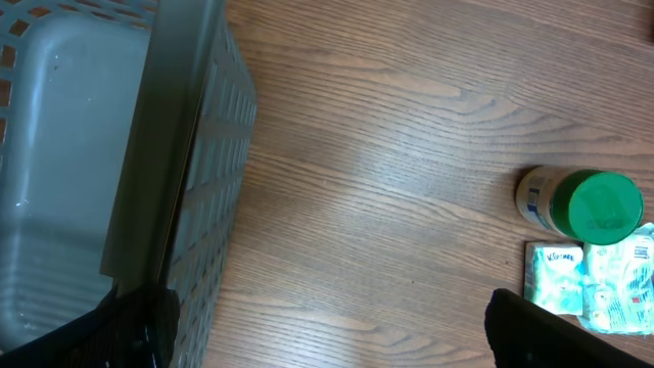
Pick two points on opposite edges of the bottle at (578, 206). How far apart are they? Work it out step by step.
Actual size ≈ 6.3 cm
Edge pixels: (574, 238), (584, 168)
Size in pixels = √((584 − 574)² + (238 − 168)²) = 71 px
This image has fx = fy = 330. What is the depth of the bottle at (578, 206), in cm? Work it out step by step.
Depth = focal length × actual size ÷ size in pixels = 330 × 6.3 ÷ 71 = 29.3 cm
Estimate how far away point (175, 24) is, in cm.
9.5
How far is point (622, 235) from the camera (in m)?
0.29
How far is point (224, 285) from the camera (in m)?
0.39
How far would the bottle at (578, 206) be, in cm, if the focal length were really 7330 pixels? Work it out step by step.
Depth = focal length × actual size ÷ size in pixels = 7330 × 6.3 ÷ 71 = 650.4 cm
